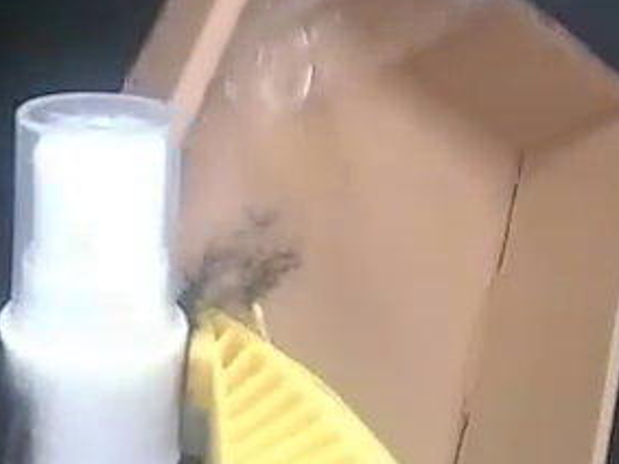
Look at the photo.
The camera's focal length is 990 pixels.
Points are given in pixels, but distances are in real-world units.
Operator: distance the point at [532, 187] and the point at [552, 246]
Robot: The point at [552, 246] lies at a distance from the point at [532, 187] of about 28 mm.
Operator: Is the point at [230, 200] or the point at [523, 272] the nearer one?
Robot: Comparing the point at [230, 200] and the point at [523, 272], the smaller distance from the camera belongs to the point at [230, 200].
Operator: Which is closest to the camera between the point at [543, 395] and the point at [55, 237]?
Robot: Of the point at [543, 395] and the point at [55, 237], the shallower in depth is the point at [55, 237].
